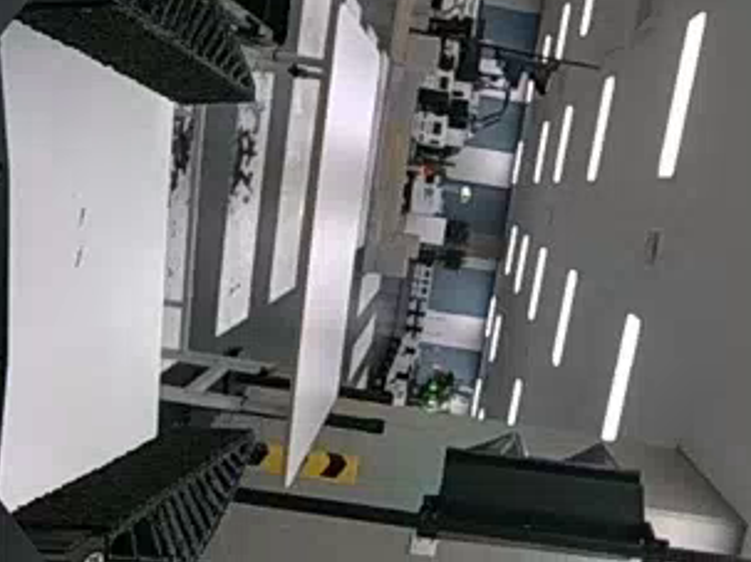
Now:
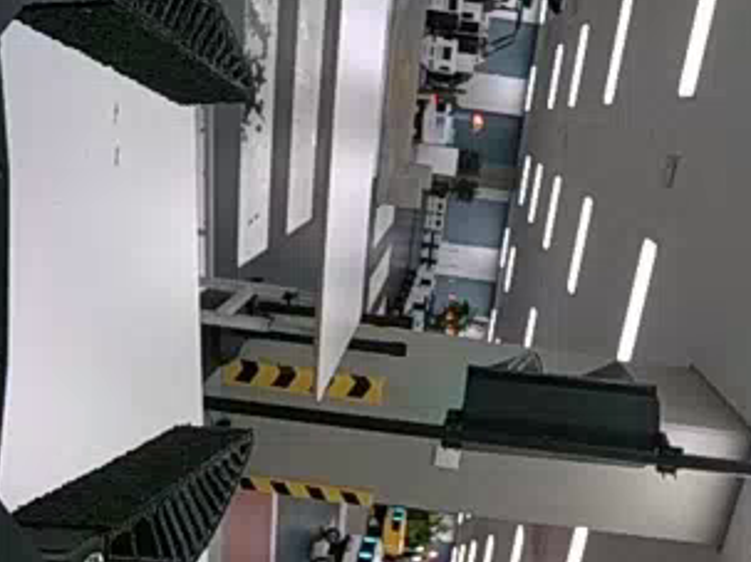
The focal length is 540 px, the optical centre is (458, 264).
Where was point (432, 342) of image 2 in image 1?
[411, 419]
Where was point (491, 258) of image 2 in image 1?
[478, 327]
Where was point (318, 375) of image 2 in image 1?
[289, 452]
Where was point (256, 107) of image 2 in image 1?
[244, 179]
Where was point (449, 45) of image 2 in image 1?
[440, 121]
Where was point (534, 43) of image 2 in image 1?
[521, 120]
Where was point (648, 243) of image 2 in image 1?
[631, 319]
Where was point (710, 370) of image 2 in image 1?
[696, 452]
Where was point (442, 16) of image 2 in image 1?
[433, 93]
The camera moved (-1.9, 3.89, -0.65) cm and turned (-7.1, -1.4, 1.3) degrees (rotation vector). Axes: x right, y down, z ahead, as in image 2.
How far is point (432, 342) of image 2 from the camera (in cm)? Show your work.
Match in image 1: (411, 419)
Lens distortion: small
Corrected for the turn = (411, 419) rotated by (7.1, 1.4, -1.3) degrees = (428, 349)
Shift in y = 349 - 342 = 7 px, too small to triangulate
Depth ≈ 315.0 cm
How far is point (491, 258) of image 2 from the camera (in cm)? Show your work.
Match in image 1: (478, 327)
Lens distortion: small
Corrected for the turn = (478, 327) rotated by (7.1, 1.4, -1.3) degrees = (492, 259)
Shift in x = 492 - 491 = 1 px, too small to triangulate
Depth ≈ 1315.6 cm
